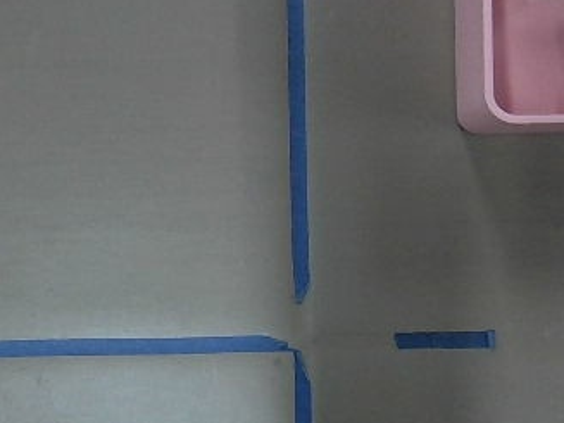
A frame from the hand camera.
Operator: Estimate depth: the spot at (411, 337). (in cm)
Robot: 48.1
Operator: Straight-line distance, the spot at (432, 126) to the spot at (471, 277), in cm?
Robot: 9.4
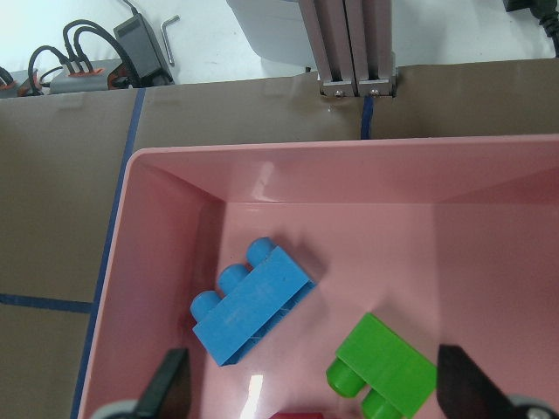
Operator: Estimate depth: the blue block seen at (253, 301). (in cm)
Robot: 31.1
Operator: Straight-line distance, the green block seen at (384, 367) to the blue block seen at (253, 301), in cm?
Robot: 10.4
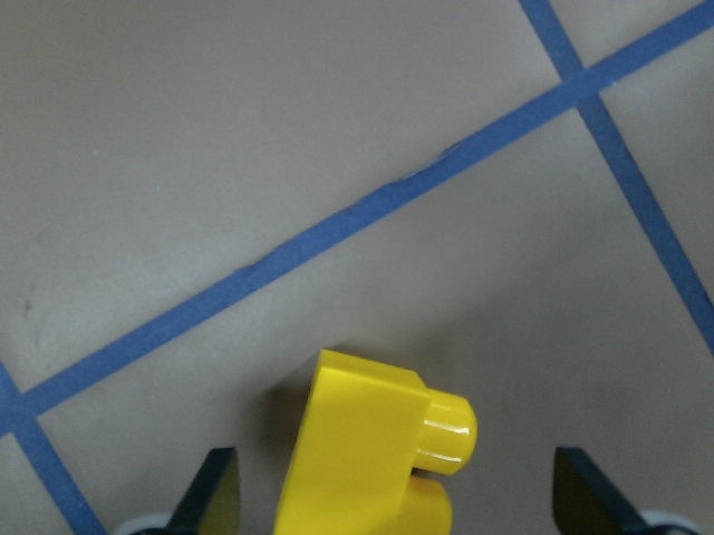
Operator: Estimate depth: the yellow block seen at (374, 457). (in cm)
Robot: 16.5
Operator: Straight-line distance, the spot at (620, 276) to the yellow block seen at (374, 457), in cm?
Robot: 11.6
